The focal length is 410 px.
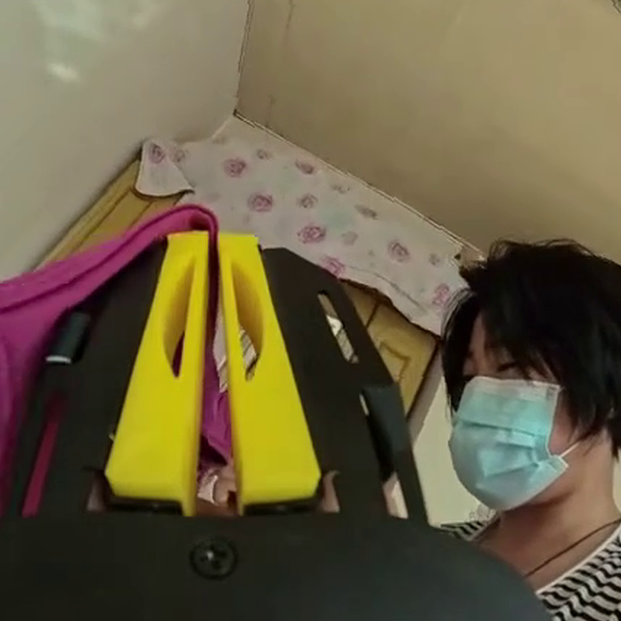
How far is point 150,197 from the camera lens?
2.86m

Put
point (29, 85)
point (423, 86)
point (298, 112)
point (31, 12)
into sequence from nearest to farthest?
point (31, 12) → point (29, 85) → point (423, 86) → point (298, 112)

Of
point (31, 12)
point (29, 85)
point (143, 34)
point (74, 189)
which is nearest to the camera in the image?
point (31, 12)

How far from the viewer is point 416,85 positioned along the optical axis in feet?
10.03

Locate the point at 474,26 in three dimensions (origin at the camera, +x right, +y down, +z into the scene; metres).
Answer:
(1.330, -1.975, 2.461)

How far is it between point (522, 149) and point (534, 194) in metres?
0.48

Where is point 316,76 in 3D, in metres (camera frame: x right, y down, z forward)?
(0.134, -2.097, 3.335)

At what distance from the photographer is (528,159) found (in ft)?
10.41

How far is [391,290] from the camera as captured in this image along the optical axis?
10.331ft

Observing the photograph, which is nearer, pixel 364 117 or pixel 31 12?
pixel 31 12

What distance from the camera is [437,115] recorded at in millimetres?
3222

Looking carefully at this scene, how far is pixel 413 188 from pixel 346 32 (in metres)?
1.67

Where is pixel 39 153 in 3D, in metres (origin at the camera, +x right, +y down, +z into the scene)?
(-1.575, -0.910, 1.913)

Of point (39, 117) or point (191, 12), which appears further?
point (191, 12)

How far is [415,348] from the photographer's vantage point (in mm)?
3147

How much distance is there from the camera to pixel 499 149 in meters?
3.23

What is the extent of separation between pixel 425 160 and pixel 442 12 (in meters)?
1.41

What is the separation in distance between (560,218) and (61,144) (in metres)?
4.18

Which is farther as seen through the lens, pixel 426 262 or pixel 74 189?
pixel 426 262

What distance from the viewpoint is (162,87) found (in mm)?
2672

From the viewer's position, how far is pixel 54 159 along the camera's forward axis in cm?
207.2

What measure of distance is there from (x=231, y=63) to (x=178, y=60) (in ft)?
3.21

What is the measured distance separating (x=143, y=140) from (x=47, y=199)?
3.357ft
